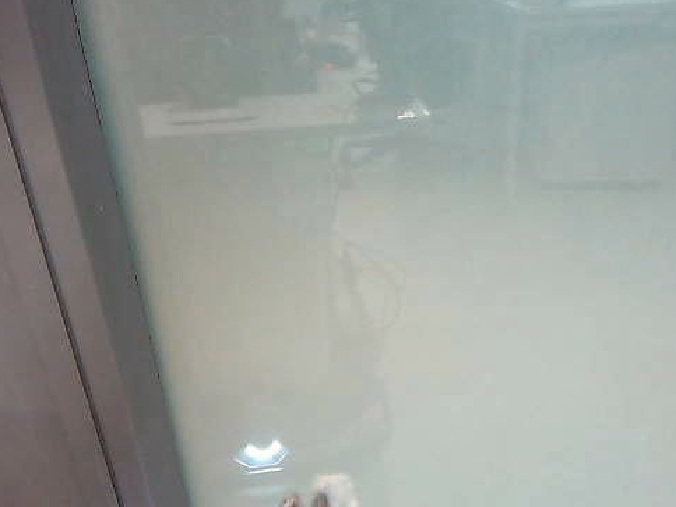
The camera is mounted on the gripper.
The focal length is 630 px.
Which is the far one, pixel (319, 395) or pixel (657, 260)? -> pixel (319, 395)
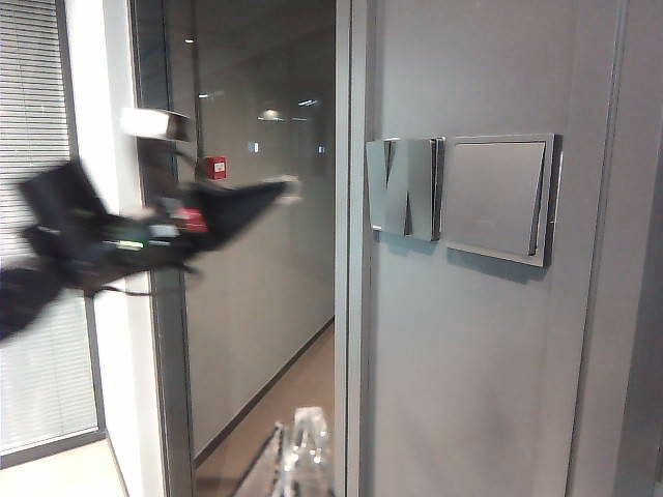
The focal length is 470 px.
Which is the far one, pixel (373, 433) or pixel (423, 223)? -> pixel (373, 433)
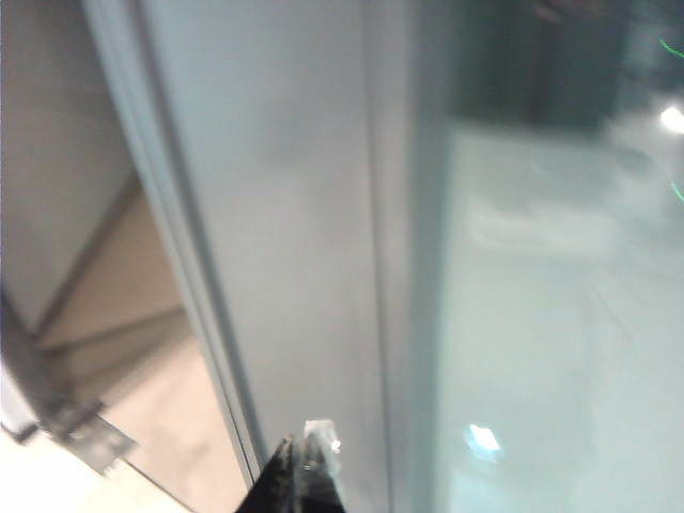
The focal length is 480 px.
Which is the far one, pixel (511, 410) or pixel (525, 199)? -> pixel (511, 410)
